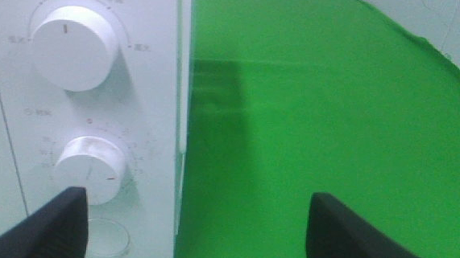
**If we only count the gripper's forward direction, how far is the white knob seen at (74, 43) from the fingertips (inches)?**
roughly 3.2in

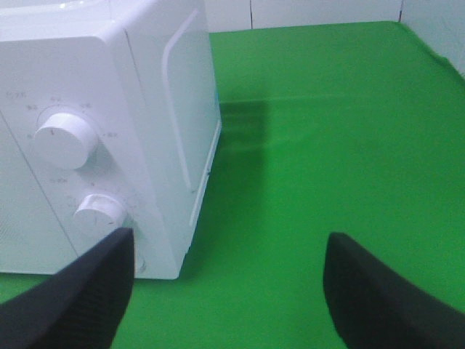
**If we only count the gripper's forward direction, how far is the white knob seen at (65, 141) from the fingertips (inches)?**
roughly 5.3in

